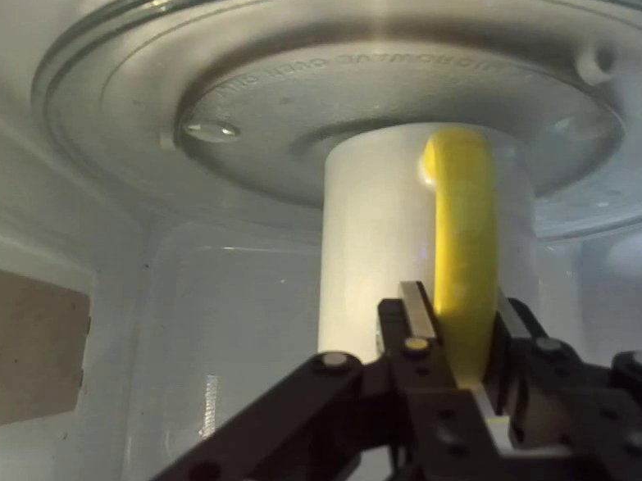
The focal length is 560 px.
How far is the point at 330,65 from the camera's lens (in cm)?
16.7

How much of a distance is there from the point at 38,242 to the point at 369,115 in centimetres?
13.9

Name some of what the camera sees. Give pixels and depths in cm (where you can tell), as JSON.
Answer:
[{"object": "glass turntable", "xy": [150, 121]}, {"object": "yellow handle", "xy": [466, 219], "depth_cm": 14.8}, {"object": "white mug", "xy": [363, 211]}]

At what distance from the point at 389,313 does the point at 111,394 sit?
21.9cm

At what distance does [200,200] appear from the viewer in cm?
30.8

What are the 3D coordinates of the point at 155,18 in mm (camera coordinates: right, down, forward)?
(-42, -57, 147)

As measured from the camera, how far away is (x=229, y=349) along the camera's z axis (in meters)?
0.367

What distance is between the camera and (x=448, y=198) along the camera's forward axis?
5.98 inches

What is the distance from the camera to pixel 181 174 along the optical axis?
0.270 m

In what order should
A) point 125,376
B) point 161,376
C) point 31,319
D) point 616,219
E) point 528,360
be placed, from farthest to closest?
point 161,376
point 125,376
point 616,219
point 31,319
point 528,360

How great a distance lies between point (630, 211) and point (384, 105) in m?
0.148

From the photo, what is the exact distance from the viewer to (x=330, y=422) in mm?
109

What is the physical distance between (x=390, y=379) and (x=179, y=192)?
205 mm

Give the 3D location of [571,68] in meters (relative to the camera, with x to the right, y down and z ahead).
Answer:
(0.072, -0.049, 0.159)

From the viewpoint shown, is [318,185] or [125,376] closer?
[318,185]

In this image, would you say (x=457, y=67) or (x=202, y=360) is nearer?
(x=457, y=67)

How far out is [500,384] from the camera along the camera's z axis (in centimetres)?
13.8

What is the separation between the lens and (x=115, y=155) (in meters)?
0.237
